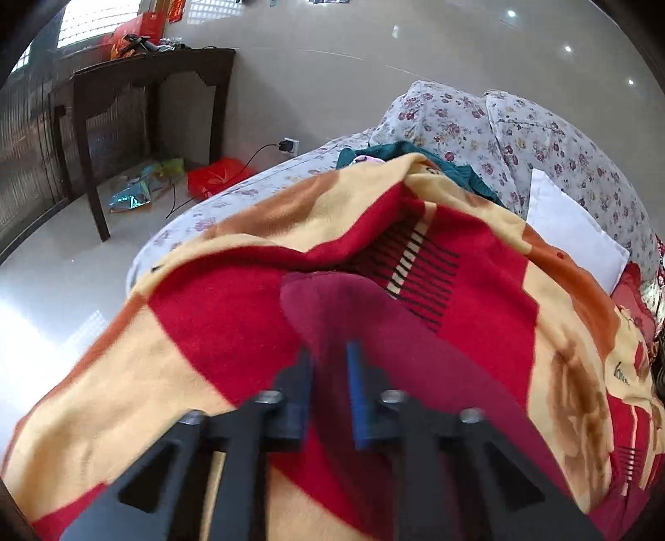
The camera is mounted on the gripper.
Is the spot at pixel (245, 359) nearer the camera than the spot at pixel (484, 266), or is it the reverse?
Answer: Going with the spot at pixel (245, 359).
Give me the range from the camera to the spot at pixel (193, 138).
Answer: 1.227 meters.
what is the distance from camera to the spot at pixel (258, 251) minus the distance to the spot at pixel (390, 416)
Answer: Depth difference is 0.088 meters.
